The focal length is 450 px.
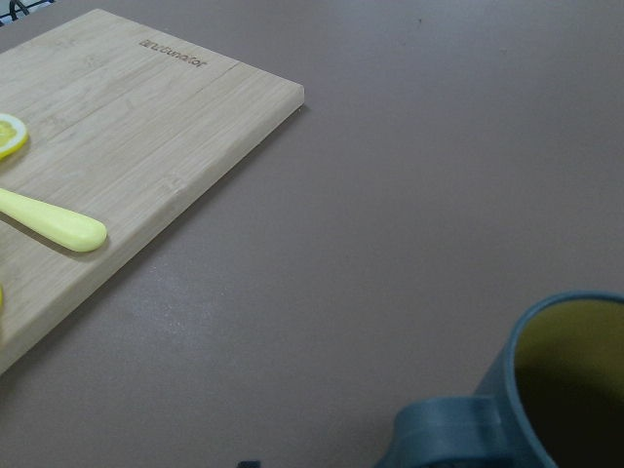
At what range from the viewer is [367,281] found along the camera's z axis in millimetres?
266

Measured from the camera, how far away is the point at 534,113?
1.246 feet

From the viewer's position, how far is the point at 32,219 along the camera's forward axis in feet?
0.836

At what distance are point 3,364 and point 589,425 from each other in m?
0.265

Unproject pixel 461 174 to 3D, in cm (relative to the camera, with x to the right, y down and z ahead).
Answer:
(10.8, -4.5, 32.9)

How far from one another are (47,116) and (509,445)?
0.350 meters

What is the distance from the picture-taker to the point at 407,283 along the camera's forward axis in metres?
0.266

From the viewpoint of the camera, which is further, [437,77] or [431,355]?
[437,77]

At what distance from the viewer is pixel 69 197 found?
0.277m

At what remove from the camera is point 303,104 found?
376 mm

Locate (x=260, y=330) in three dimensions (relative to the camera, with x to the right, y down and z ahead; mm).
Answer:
(-28, 50, 243)

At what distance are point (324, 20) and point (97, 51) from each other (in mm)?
223

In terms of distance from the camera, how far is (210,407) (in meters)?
0.216

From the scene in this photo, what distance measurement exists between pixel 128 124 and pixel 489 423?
11.80 inches

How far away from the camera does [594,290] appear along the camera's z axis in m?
0.269

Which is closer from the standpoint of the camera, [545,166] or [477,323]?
[477,323]

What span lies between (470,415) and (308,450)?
100mm

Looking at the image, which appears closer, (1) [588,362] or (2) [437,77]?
(1) [588,362]

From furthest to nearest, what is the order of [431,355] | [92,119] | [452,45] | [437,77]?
[452,45]
[437,77]
[92,119]
[431,355]

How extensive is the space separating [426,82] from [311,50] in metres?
0.114

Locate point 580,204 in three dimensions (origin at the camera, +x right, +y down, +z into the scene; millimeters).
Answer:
(185, -22, 313)

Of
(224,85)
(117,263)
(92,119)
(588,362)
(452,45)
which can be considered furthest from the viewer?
(452,45)

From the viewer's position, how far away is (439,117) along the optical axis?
371 mm
